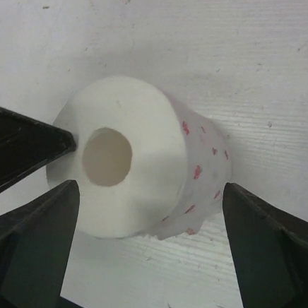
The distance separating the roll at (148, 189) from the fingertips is 1.4 inches.
